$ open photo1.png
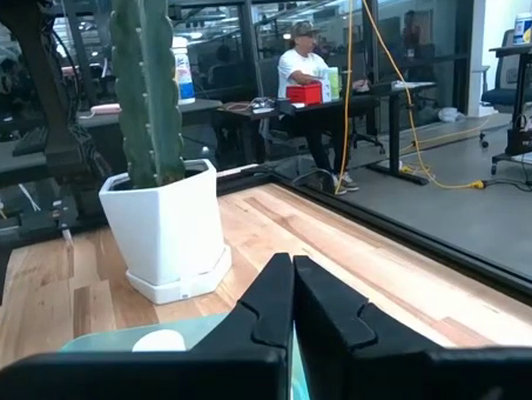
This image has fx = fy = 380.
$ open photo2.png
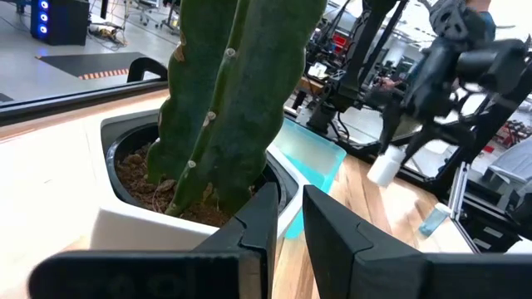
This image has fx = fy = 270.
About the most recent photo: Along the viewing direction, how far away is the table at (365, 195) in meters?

0.6 metres

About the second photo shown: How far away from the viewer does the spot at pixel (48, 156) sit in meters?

0.3 metres

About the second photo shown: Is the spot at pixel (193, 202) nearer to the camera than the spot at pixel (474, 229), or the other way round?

the spot at pixel (193, 202)

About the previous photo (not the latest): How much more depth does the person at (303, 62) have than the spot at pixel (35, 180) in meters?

1.6 metres

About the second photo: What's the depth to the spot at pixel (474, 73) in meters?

0.4 metres

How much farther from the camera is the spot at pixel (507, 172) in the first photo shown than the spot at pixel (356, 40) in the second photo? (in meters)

2.5 metres

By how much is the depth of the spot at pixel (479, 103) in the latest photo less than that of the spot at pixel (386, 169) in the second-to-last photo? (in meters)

2.8 metres

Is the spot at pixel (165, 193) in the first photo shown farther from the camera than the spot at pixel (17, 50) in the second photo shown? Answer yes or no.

no

